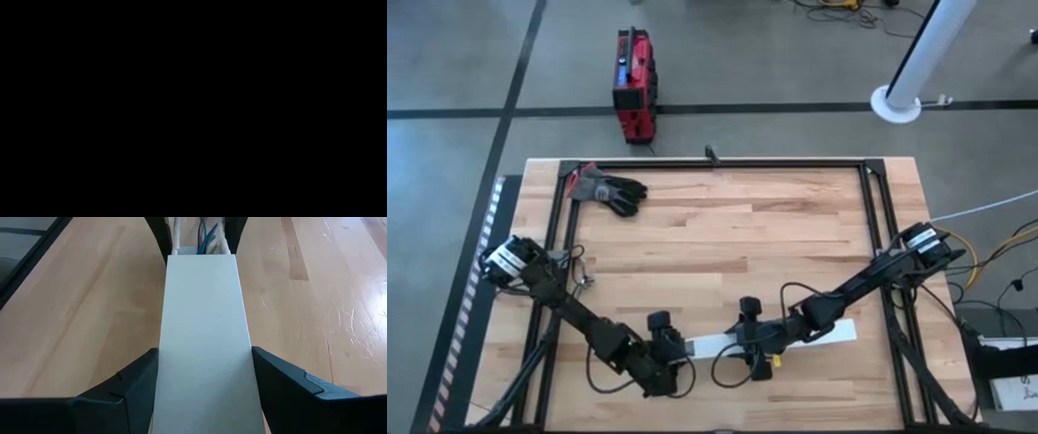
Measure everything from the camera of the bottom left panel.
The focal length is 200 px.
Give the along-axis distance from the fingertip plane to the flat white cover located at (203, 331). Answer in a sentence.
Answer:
Measured along the approach axis, the fingertips are short of the flat white cover located at (203, 331) by 0.2 in.
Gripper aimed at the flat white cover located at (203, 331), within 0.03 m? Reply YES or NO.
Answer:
YES
